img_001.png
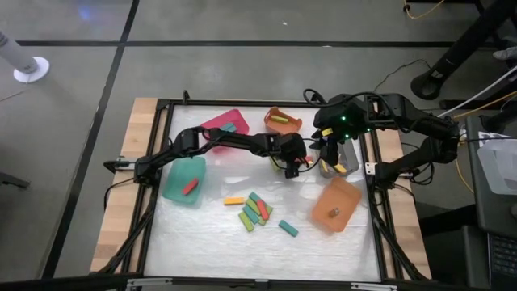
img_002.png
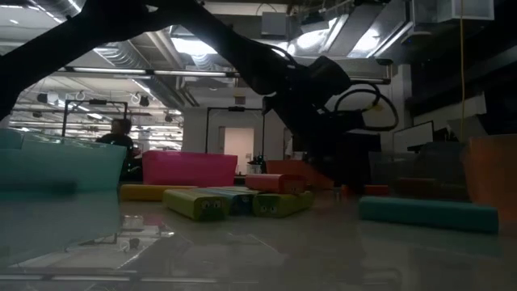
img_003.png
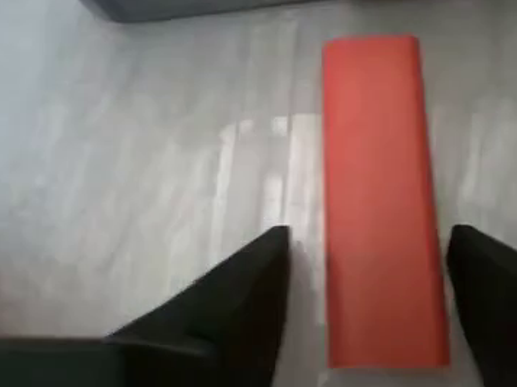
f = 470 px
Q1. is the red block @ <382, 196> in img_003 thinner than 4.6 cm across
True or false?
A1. True.

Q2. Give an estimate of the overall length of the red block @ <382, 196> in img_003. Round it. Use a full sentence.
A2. The real-world length of the red block @ <382, 196> in img_003 comes to approximately 7 cm.

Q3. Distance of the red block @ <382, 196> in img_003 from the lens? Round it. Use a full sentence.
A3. Seen from the camera, the red block @ <382, 196> in img_003 lies at a depth of 10 cm.

